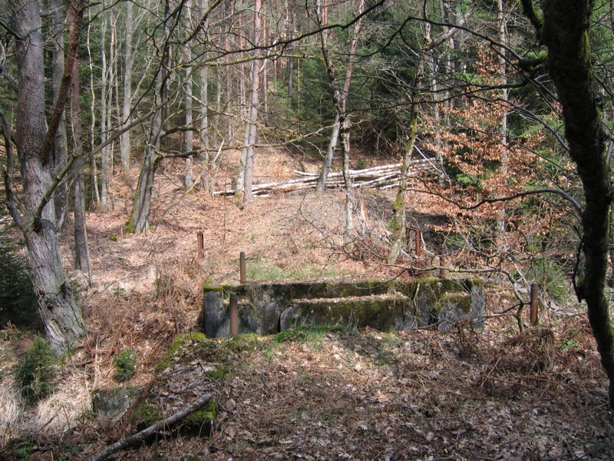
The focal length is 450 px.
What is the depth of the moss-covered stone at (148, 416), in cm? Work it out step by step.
Edge pixels: (131, 422), (158, 408)
Actual size ≈ 29.2 cm
Size in pixels = √((158 - 131)² + (422 - 408)²) = 30 px
Depth = focal length · actual size / size in pixels = 450 · 29.2 / 30 = 438.0 cm
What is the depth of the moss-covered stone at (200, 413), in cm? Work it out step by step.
Edge pixels: (185, 425), (216, 403)
Actual size ≈ 37.0 cm
Size in pixels = √((216 - 185)² + (425 - 403)²) = 38 px
Depth = focal length · actual size / size in pixels = 450 · 37.0 / 38 = 438.2 cm
